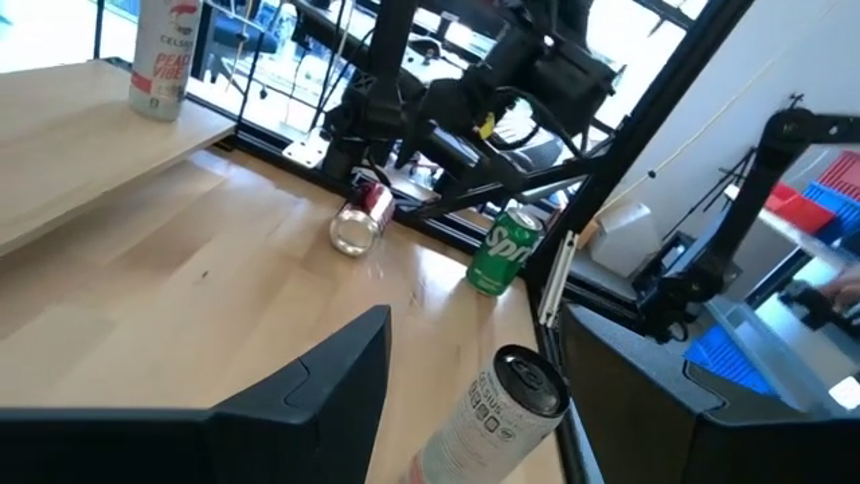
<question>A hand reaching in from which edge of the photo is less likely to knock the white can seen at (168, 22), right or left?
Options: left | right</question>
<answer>right</answer>
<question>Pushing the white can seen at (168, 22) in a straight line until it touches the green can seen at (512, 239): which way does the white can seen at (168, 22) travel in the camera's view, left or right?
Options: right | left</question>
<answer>right</answer>
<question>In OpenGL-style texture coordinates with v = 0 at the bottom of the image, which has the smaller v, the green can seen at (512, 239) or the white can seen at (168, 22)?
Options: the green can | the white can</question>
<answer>the green can</answer>
